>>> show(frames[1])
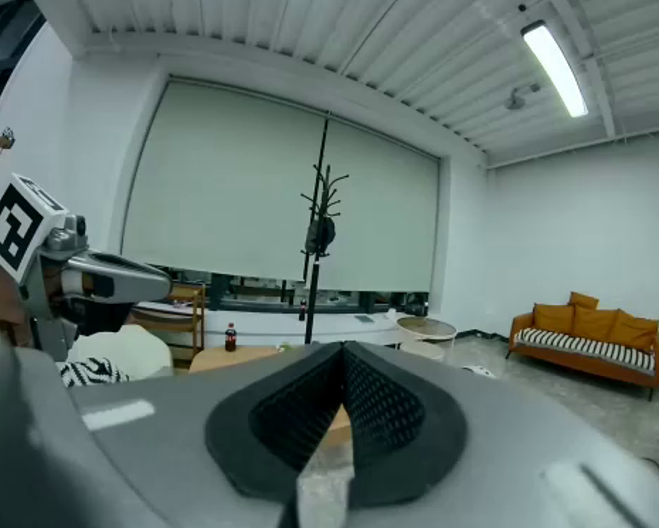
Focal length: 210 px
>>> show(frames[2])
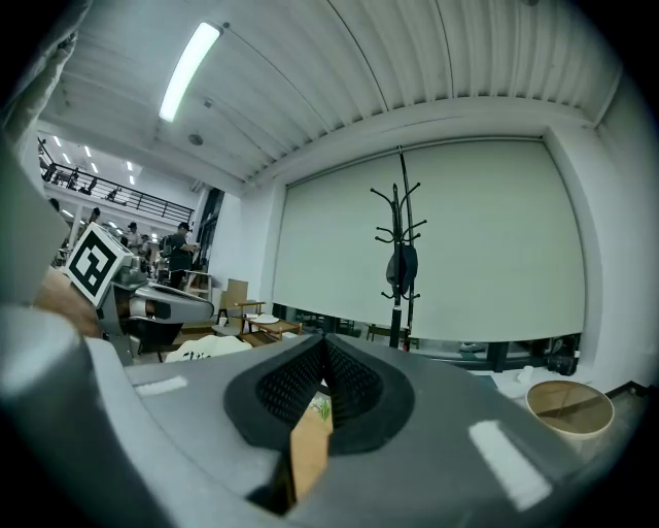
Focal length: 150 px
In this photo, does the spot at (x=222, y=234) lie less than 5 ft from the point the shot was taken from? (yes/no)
no
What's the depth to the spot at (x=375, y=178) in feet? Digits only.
5.1
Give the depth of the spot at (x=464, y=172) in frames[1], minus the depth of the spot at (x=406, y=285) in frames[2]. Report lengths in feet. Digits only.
5.9
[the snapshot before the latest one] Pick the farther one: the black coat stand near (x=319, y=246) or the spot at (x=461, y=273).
spot at (x=461, y=273)
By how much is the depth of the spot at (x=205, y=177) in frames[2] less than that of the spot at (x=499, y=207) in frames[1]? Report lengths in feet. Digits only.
1.6
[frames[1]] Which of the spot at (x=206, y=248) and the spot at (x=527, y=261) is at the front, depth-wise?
spot at (x=206, y=248)
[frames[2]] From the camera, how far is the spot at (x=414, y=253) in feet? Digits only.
2.6
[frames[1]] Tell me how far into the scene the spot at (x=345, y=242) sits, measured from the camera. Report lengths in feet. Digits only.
7.3
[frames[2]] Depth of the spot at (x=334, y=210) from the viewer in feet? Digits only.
5.9
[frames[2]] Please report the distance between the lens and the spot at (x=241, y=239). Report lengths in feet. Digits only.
8.1
